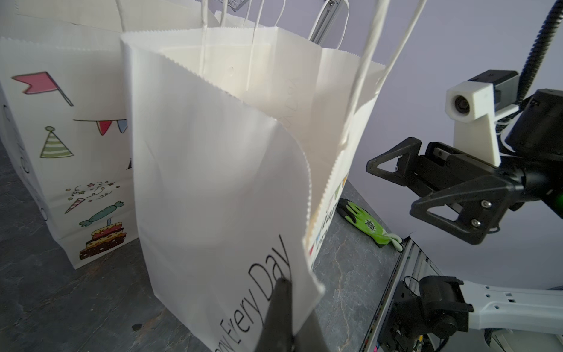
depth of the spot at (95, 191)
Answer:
about 19.5 cm
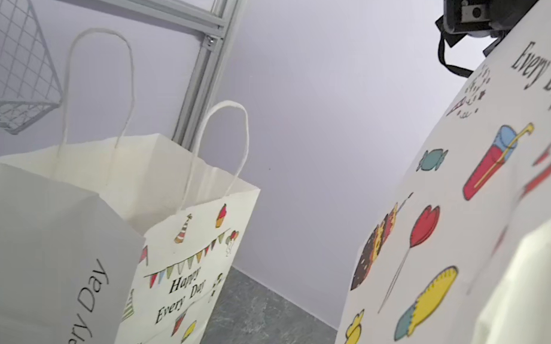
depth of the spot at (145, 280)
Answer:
about 37.4 cm
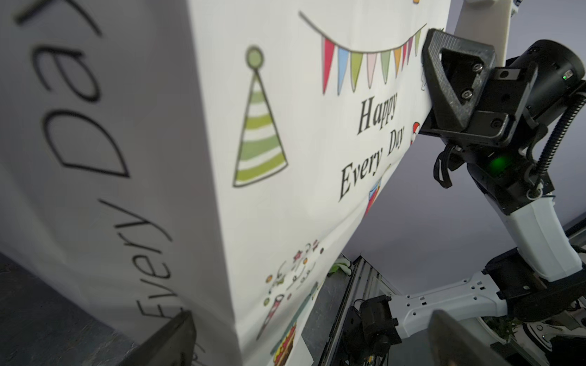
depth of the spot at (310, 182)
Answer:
about 8.7 cm
